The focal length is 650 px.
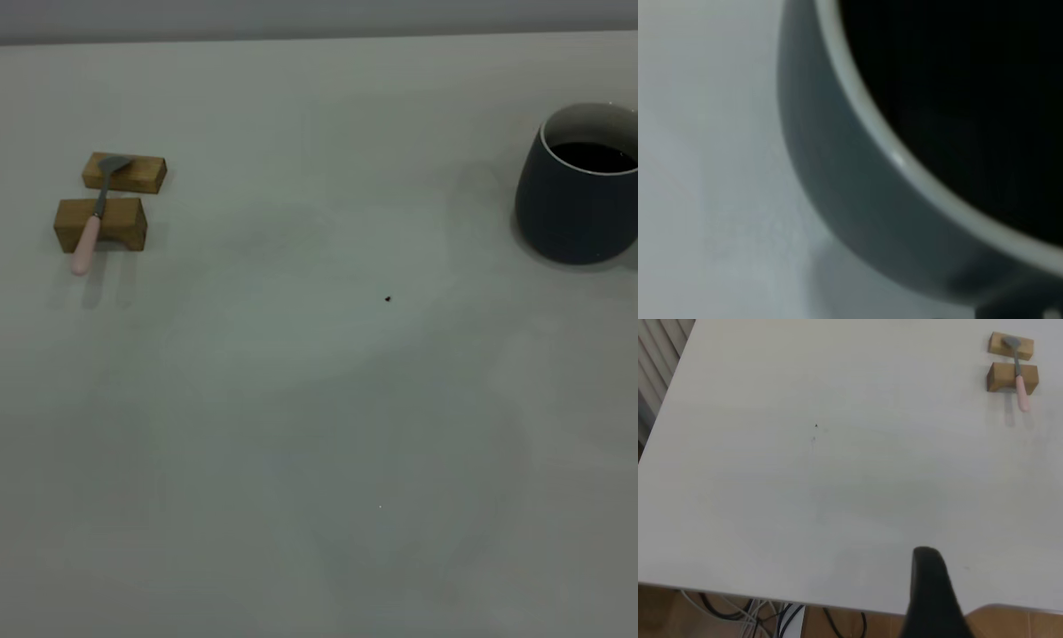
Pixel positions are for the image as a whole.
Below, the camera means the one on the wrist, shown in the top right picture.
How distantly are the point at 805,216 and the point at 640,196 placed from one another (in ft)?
0.155

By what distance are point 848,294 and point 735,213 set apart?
40 mm

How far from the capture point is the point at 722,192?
0.606ft

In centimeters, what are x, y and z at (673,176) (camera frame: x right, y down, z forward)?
(-5.1, 0.5, 18.4)

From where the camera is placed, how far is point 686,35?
0.190 metres

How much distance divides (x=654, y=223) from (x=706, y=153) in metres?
0.025

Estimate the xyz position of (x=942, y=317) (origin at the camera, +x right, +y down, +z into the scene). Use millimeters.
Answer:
(26, 45, 186)

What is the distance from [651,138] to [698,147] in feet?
0.044

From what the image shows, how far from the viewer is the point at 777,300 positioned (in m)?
0.182

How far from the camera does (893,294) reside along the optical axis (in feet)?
0.608

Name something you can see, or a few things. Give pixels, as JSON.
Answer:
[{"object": "cup", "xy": [866, 194]}]

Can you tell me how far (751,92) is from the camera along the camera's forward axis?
0.190m

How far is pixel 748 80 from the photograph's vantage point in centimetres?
19.0

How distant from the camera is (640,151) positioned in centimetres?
18.4

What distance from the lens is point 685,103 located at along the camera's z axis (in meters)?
0.187
